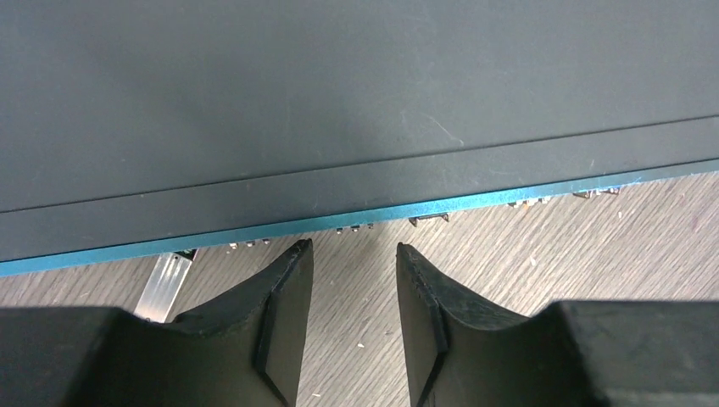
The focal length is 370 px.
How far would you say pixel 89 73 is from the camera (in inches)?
4.10

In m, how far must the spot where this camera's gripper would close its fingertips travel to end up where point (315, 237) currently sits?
0.024

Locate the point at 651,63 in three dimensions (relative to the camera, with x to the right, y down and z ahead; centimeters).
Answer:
(9.8, -4.8, 12.2)

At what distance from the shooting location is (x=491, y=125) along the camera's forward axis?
0.120 m

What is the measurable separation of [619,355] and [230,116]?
0.107m

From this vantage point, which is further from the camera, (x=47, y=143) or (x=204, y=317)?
(x=47, y=143)

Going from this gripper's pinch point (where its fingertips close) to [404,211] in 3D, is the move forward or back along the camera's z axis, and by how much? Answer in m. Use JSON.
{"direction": "back", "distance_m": 0.027}

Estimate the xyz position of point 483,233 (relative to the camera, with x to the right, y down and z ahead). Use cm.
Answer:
(5.9, 1.3, 17.5)

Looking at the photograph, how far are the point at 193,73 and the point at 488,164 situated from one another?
0.317ft

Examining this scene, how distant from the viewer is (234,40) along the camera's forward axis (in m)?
0.106

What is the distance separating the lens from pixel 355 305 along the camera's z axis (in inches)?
6.90

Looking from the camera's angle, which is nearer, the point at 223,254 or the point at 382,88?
the point at 382,88

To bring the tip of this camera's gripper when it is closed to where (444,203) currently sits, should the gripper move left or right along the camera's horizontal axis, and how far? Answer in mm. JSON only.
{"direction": "right", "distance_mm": 31}

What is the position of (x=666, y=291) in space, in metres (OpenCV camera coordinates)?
(0.163, 0.045, 0.192)

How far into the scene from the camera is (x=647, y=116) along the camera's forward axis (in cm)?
12.6

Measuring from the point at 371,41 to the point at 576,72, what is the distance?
0.069m

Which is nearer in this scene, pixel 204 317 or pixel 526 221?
pixel 204 317

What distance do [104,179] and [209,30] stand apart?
54 mm

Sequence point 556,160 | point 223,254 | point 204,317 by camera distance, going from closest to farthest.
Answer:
point 204,317 < point 556,160 < point 223,254

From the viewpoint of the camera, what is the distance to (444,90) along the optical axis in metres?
0.115

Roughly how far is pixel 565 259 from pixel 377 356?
0.106 m

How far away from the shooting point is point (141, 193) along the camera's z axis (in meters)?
0.112

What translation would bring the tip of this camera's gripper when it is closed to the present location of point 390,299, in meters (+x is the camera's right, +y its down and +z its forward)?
(0.017, 0.027, 0.027)

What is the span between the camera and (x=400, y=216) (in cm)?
12.3

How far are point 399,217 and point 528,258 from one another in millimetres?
93

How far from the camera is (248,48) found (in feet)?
0.351

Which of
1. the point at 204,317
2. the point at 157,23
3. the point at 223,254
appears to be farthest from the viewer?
the point at 223,254
